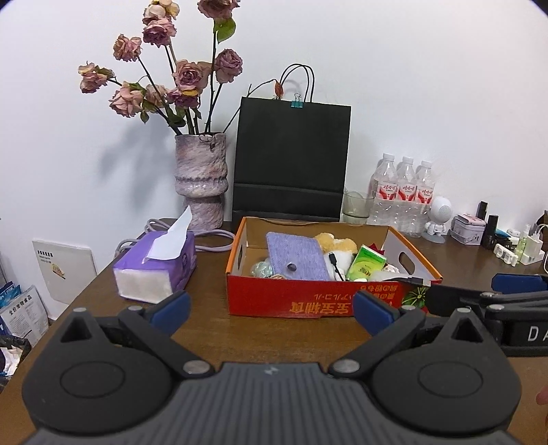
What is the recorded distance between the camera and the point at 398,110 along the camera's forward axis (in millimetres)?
599

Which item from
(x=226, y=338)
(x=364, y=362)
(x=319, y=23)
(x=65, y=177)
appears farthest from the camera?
(x=65, y=177)

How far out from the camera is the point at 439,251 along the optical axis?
0.602 m

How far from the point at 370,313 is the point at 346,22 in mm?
745

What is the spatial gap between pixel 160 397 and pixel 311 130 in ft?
1.880

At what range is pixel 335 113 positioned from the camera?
51.7 centimetres

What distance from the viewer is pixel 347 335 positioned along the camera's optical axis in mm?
325

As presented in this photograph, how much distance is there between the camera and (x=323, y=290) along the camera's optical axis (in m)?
0.331

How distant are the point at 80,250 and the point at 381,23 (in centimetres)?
129.2

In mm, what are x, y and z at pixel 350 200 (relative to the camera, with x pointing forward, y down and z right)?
(649, -77, 207)

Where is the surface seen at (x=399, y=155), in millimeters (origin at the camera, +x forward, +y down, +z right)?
(649, -213, 366)

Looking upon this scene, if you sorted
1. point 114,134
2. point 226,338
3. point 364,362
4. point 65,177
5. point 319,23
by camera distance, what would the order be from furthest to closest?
1. point 65,177
2. point 114,134
3. point 319,23
4. point 226,338
5. point 364,362

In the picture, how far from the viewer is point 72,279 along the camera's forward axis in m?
0.855

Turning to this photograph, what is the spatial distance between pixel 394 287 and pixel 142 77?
79.4cm

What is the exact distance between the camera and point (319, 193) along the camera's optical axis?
0.581 m

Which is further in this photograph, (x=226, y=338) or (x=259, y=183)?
(x=259, y=183)

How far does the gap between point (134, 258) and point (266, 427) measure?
37.6 centimetres

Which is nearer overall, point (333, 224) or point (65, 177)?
point (333, 224)

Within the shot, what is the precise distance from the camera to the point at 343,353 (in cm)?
29.5

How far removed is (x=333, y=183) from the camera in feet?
1.867

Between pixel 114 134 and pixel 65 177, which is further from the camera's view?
pixel 65 177

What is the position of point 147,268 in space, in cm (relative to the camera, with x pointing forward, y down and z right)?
(33.4, 5.5, -17.8)

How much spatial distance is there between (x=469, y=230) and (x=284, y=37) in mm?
795
